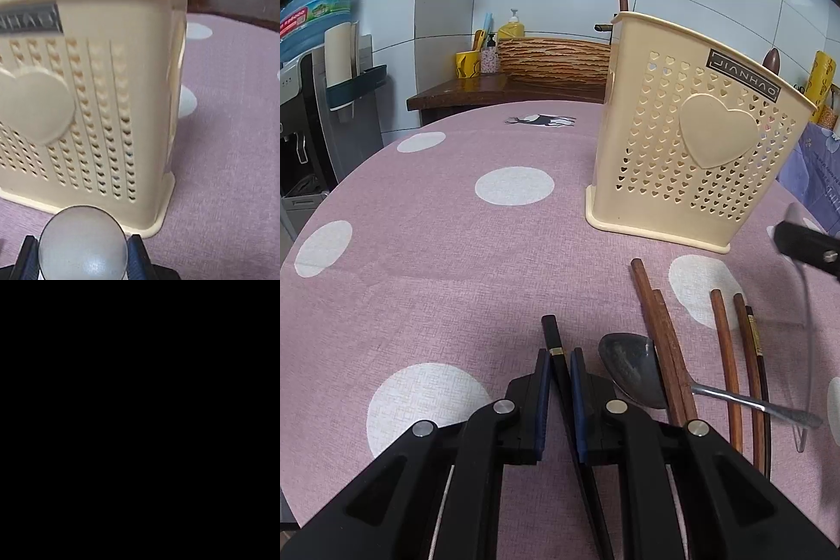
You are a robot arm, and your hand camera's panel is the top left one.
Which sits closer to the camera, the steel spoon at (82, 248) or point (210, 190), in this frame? the steel spoon at (82, 248)
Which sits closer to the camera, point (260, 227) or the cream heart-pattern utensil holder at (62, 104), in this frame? the cream heart-pattern utensil holder at (62, 104)
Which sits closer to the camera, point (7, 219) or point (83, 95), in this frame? point (83, 95)
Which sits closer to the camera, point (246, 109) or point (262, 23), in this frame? point (246, 109)
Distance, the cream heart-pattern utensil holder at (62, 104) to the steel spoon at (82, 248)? approximately 6.2 cm
